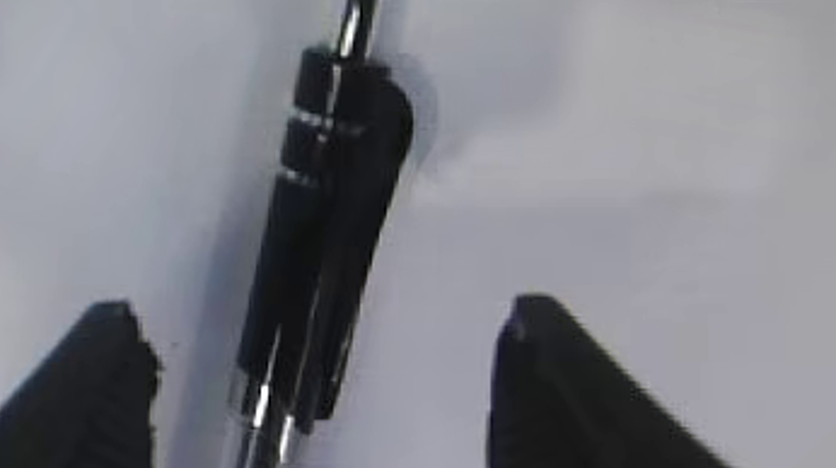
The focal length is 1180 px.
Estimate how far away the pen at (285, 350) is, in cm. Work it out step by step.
Actual span ≈ 1.5 cm
Endpoints: (241, 341), (347, 364)
Apparent span = √((347 - 241)² + (364 - 341)²) = 108 px
Depth = focal length × actual span / apparent span = 1180 × 1.5 / 108 = 16.4 cm
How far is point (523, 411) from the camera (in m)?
0.103
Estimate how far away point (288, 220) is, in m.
0.153
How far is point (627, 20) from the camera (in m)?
0.161
